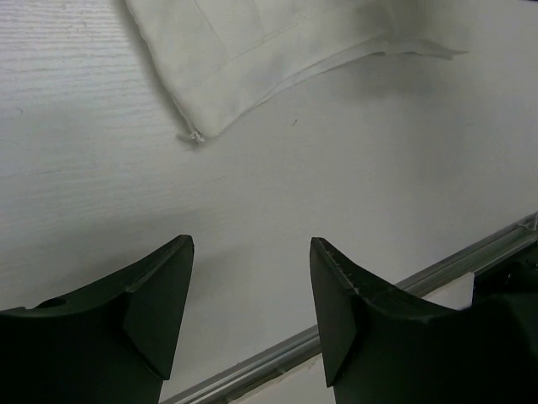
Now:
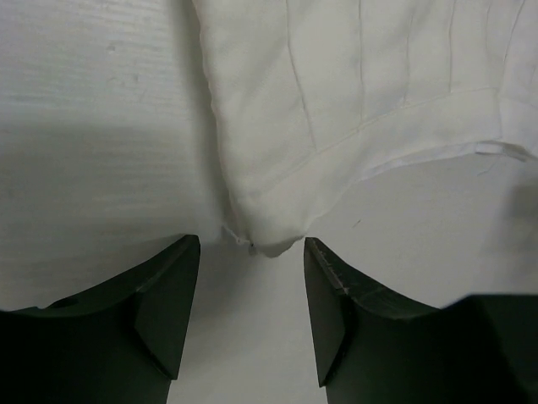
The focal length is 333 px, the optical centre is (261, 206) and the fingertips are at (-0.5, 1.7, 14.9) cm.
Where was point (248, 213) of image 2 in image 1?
[186, 106]
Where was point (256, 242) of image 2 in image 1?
[202, 130]
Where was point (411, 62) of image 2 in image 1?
out of view
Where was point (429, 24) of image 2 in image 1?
out of view
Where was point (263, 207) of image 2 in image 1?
[195, 99]
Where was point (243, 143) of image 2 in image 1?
[168, 55]
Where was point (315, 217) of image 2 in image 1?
[245, 108]
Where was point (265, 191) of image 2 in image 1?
[194, 87]
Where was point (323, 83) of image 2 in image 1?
[220, 7]
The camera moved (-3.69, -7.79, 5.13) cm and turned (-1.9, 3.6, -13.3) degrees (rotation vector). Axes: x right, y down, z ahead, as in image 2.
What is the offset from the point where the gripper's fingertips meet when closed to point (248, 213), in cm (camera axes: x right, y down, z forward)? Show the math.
Same point in image 1: (186, 106)
Lens distortion: small
With the camera's turn undone = (186, 106) rotated by (1.9, -3.6, 13.3) degrees = (190, 75)
Parallax in y = 75 − 213 = -138 px
Pixels from centre = 75 − 206 = -131 px
Depth = (focal length × move down − pixels from centre × move ahead) ÷ parallax = (333 × (-7.79) − (-131) × 5.13) ÷ (-138) = (-2594.07 − (-672.03)) ÷ (-138) = -1922.04 ÷ (-138) = 13.9 cm
Right of the camera = (x − centre x) × depth ÷ focal length = (248 − 261) × 13.9 ÷ 333 = -0.5 cm
Down from the camera = (y − centre y) × depth ÷ focal length = (213 − 206) × 13.9 ÷ 333 = 0.3 cm
Offset = (right, down, depth) − fingertips = (-0.5, 0.3, 13.9) − (-0.5, 1.7, 14.9) = (0.0, -1.4, -1.0) cm
Is that point where the fingertips would close? maybe
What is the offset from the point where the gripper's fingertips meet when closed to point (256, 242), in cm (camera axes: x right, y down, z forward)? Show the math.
Same point in image 1: (202, 130)
Lens distortion: small
With the camera's turn undone = (202, 130) rotated by (1.9, -3.6, 13.3) degrees = (201, 103)
Parallax in y = 103 − 242 = -139 px
Pixels from centre = 103 − 206 = -103 px
Depth = (focal length × move down − pixels from centre × move ahead) ÷ parallax = (333 × (-7.79) − (-103) × 5.13) ÷ (-139) = (-2594.07 − (-528.39)) ÷ (-139) = -2065.68 ÷ (-139) = 14.9 cm
Right of the camera = (x − centre x) × depth ÷ focal length = (256 − 261) × 14.9 ÷ 333 = -0.2 cm
Down from the camera = (y − centre y) × depth ÷ focal length = (242 − 206) × 14.9 ÷ 333 = 1.6 cm
Offset = (right, down, depth) − fingertips = (-0.2, 1.6, 14.9) − (-0.5, 1.7, 14.9) = (0.3, -0.1, 0.0) cm
Is that point where the fingertips would close? yes
